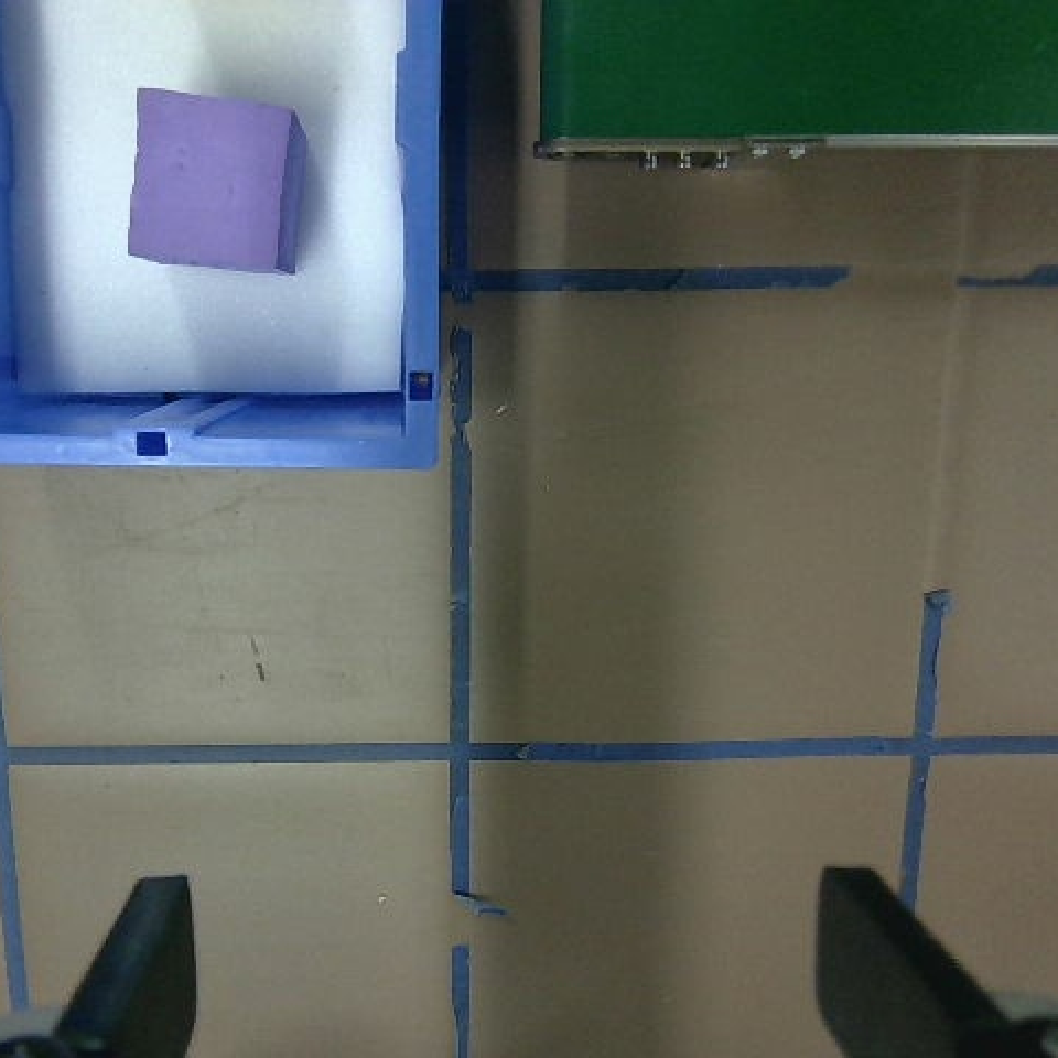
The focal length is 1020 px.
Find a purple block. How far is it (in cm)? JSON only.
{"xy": [219, 175], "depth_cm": 39.3}
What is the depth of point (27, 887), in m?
0.555
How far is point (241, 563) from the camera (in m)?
0.517
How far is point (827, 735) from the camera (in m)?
0.533
